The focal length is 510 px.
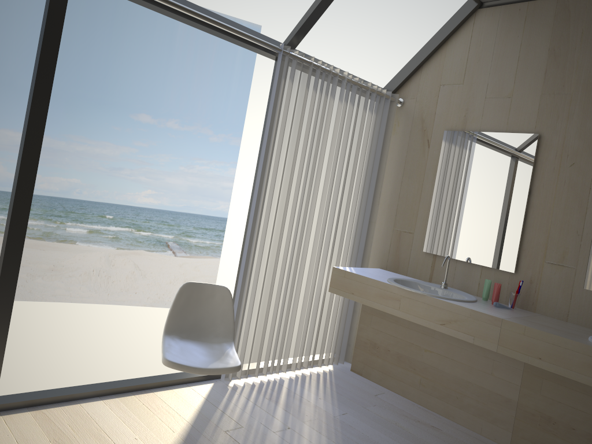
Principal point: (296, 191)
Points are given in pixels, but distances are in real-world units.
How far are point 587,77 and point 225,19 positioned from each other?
215cm

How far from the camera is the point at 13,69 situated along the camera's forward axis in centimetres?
1124

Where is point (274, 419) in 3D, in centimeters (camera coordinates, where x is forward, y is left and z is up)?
(277, 12, -124)

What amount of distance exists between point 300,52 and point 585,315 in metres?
2.32

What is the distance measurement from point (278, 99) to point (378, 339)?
1.84 m

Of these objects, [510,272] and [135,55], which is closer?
[510,272]

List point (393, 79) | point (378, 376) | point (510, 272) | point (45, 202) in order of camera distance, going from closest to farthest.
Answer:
1. point (510, 272)
2. point (378, 376)
3. point (393, 79)
4. point (45, 202)

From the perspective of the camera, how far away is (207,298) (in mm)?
2712

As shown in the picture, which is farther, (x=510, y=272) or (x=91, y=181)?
(x=91, y=181)

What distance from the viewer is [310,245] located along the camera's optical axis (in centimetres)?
348

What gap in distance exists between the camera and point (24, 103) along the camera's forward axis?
11422mm

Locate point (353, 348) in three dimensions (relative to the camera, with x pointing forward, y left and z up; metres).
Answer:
(3.87, -0.44, -1.19)

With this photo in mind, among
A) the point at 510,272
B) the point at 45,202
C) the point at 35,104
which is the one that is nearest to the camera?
the point at 35,104

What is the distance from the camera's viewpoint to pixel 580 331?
2682 mm

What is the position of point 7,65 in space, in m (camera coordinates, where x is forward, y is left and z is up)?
(11.17, 6.29, 2.76)

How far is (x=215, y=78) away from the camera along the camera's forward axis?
44.2ft

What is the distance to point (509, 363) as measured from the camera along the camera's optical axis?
2983 mm

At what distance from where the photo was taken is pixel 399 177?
3.87m

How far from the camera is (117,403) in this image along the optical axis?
2.64 m

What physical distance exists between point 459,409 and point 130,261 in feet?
36.2

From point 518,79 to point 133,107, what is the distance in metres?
10.9

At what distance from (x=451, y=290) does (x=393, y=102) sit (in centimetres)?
146

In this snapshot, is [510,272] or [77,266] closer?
[510,272]
